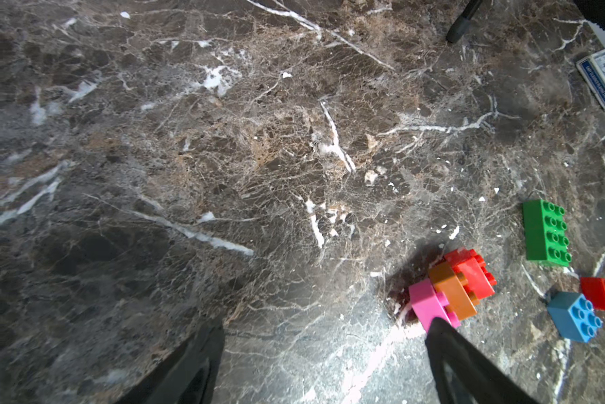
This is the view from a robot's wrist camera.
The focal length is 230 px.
* **L/R of the green brick at pixel (545, 226) w.r.t. gripper:** Right.
* **the pink brick at pixel (429, 301) sideways distance from gripper:** 8.2 cm right.
* **the lego at pixel (570, 308) left or right of hand:** Right.
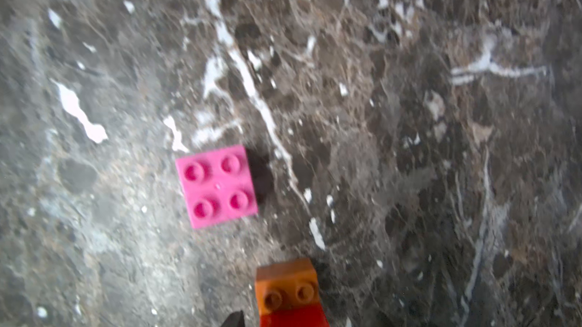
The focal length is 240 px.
* **L/R of the pink square plastic brick at pixel (215, 173) w.r.t. gripper:** Left.
* **the orange brick at pixel (285, 281) sideways distance from gripper:** 0.9 cm left.
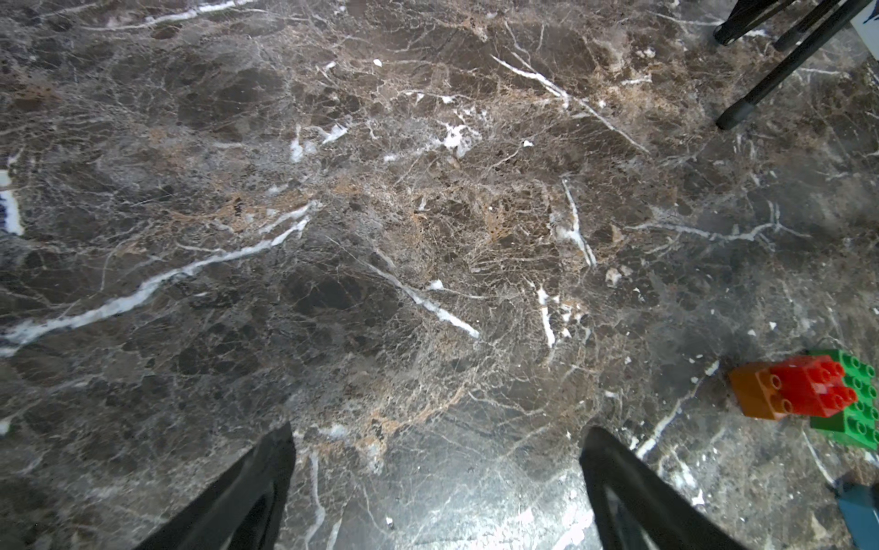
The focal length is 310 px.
* **L/R of the lego at pixel (755, 382) w.r.t. gripper:** Right.
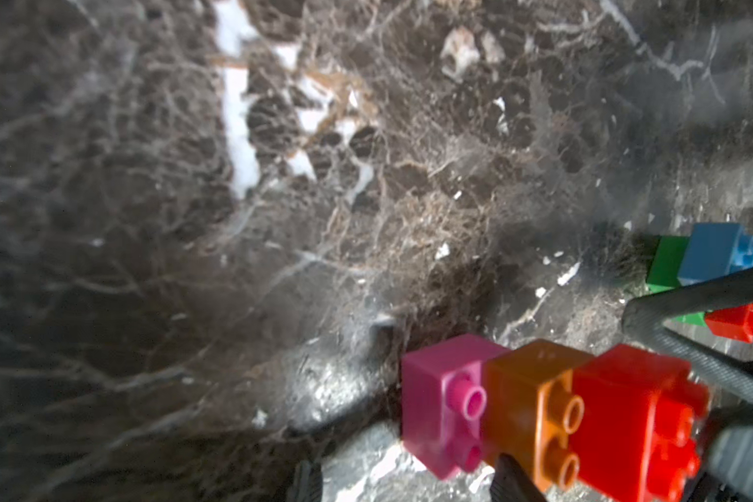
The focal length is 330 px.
* **L/R of the orange brick at pixel (531, 418) w.r.t. gripper:** Right.
